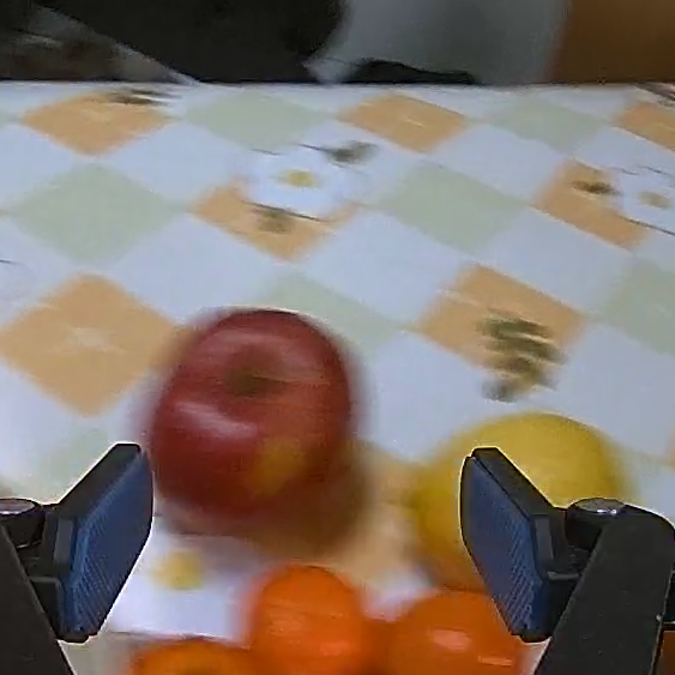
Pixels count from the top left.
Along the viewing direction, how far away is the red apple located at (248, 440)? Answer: 231 millimeters
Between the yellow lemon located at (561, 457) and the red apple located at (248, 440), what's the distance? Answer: 86 millimeters
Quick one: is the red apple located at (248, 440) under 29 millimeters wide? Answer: nope
